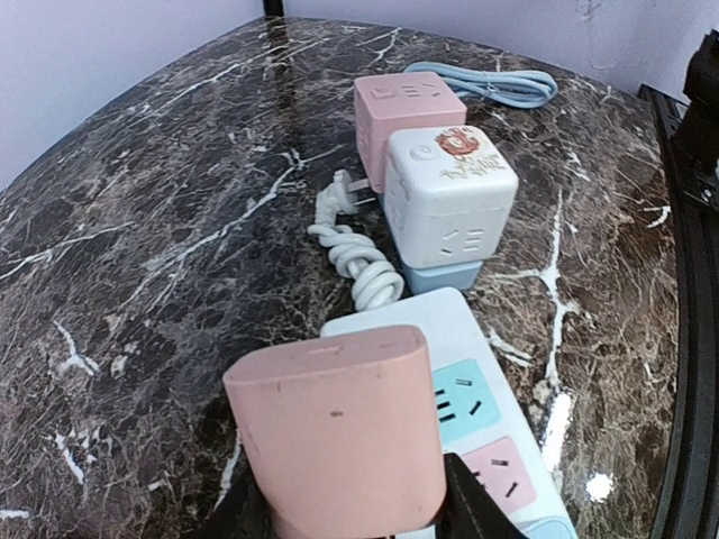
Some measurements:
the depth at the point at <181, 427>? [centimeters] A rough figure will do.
about 19 centimeters

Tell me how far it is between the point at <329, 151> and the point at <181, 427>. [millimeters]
about 250 millimeters

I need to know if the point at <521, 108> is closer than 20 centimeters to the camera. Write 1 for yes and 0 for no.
0

